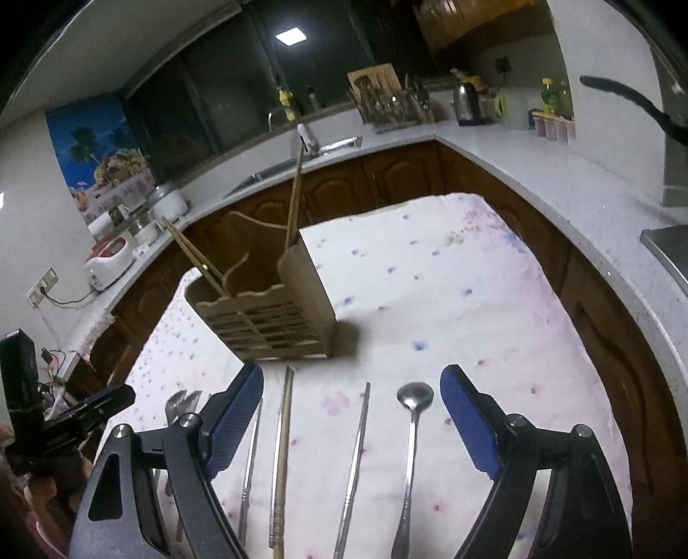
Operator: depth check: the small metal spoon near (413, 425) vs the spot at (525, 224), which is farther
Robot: The spot at (525, 224).
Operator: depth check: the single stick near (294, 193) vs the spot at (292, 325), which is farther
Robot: The spot at (292, 325).
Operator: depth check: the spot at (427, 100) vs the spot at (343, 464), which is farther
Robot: The spot at (427, 100).
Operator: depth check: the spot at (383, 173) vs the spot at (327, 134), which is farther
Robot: The spot at (327, 134).
